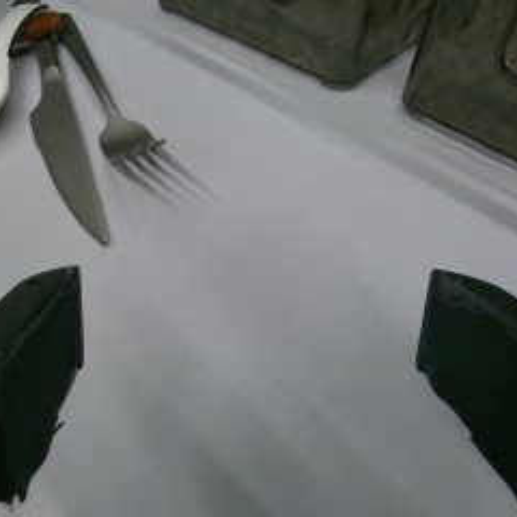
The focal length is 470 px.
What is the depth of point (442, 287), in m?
0.091
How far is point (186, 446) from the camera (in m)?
0.128
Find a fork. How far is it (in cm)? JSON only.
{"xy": [126, 138], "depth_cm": 21.1}
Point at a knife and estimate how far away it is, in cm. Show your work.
Pixel: (54, 121)
Edge pixels: (40, 150), (81, 138)
Span in pixels = sqrt((81 - 40)^2 + (150 - 138)^2) = 43 px
Real span: about 1.9 cm
Distance from the camera = focal length * real span / span in pixels = 470 * 1.9 / 43 = 20.8 cm
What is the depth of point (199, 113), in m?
0.223
